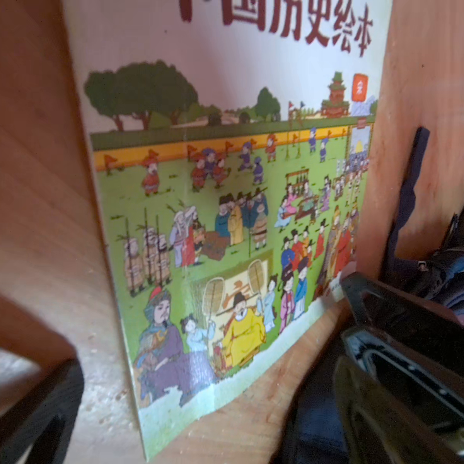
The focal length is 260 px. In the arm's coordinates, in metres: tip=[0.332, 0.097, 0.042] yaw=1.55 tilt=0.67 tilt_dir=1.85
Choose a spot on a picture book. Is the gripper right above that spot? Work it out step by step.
Picture book: at (229, 92)
Spot straight below the gripper: (165, 332)
Gap right in the picture ~ 0.032 m
Gap up in the picture ~ 0.094 m
Picture right, in the arm's axes = (cos(yaw), sin(yaw)) = (cos(1.55), sin(1.55)) = (0.021, 1.000)
Picture up, in the arm's axes = (-sin(yaw), cos(yaw)) = (-1.000, 0.021)
Move = gap right * picture right + gap up * picture up = 0.032 * (0.021, 1.000) + 0.094 * (-1.000, 0.021) = (-0.093, 0.034) m
Target = tip + move = (0.332, 0.097) + (-0.093, 0.034) = (0.239, 0.131) m
Length of the move = sqrt((-0.093)**2 + 0.034**2) = 0.099 m
Lined up (within 0.02 m)? 0.099 >= 0.02, so no
